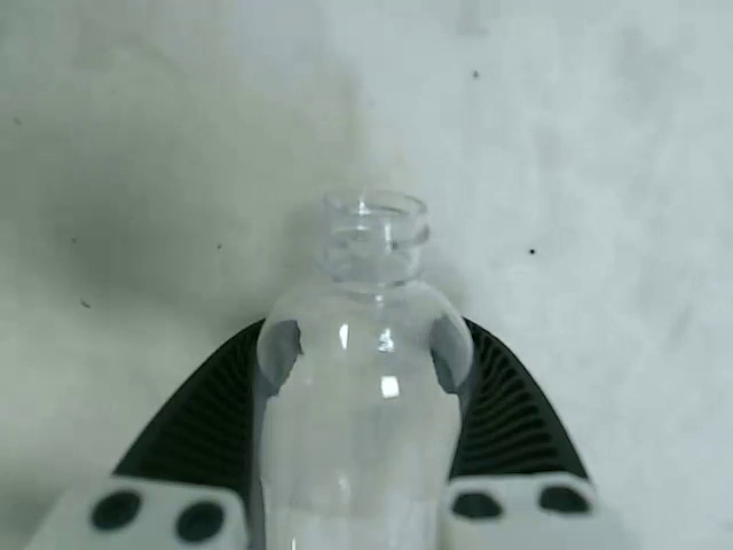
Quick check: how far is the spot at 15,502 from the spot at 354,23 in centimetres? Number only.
17.3
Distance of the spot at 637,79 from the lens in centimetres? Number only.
10.1
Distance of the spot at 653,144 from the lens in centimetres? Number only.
10.6
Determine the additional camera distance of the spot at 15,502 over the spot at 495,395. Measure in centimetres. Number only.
5.8
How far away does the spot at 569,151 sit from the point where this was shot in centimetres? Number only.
10.8
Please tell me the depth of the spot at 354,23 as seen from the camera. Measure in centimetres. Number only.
10.1
